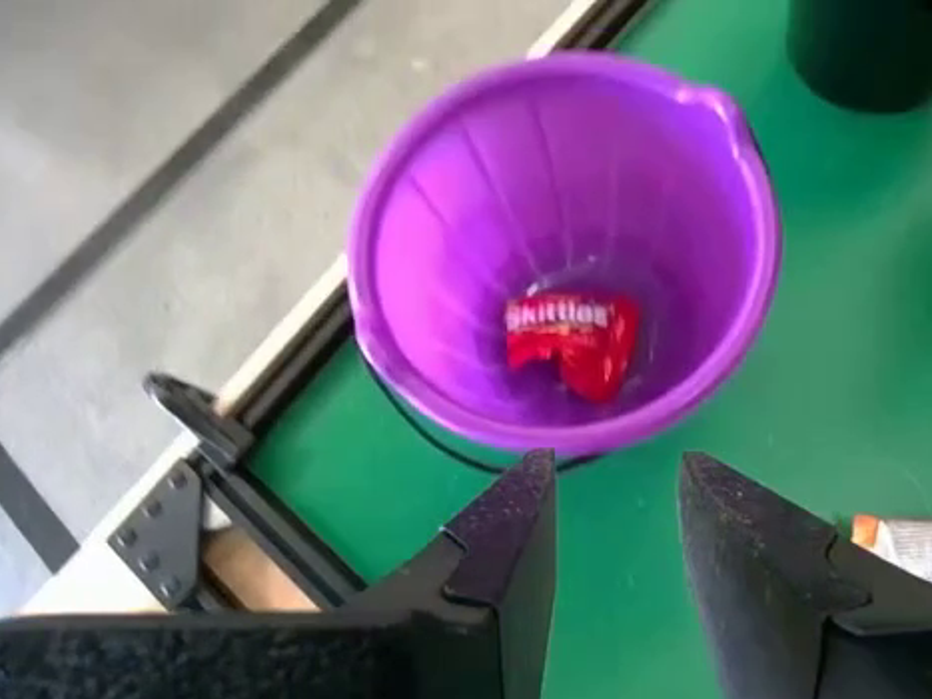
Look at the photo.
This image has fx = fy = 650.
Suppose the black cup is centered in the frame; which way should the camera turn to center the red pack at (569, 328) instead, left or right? Left.
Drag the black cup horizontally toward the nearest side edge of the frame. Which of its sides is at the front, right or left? Right.
